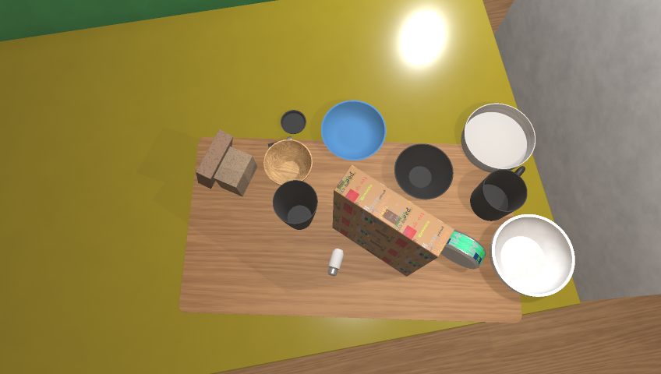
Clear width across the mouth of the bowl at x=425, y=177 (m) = 0.107
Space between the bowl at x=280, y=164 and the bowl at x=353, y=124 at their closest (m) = 0.038
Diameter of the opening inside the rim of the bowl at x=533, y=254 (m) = 0.135
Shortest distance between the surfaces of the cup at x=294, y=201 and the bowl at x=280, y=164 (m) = 0.022
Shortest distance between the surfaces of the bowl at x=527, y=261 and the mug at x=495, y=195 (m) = 0.008
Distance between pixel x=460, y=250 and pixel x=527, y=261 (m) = 0.164
